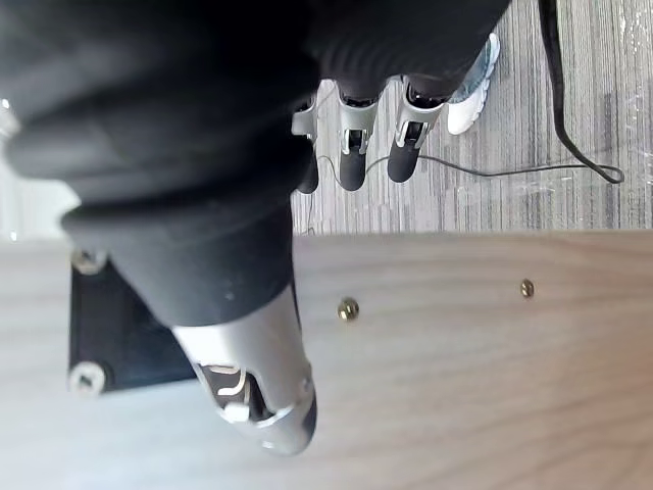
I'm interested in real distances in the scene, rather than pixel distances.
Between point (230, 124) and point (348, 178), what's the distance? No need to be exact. 16 centimeters
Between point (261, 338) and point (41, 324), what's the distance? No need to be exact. 5 centimeters
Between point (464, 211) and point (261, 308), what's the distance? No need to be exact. 98 centimeters
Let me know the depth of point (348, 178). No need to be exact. 20 centimeters
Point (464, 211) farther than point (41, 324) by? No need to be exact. 86 centimeters
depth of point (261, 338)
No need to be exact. 7 centimeters
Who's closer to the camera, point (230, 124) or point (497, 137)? point (230, 124)
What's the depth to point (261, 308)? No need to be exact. 6 centimeters
